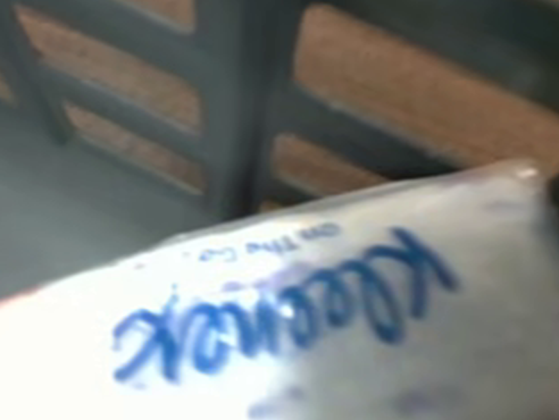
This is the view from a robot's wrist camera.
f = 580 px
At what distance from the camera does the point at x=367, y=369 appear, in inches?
around 1.7 in
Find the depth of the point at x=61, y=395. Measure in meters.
around 0.042 m
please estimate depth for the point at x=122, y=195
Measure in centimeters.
around 10.9 cm
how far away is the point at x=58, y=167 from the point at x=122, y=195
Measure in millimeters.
around 12 mm
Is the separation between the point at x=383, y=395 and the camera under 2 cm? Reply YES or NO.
NO
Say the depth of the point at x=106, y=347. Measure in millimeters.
around 43 mm
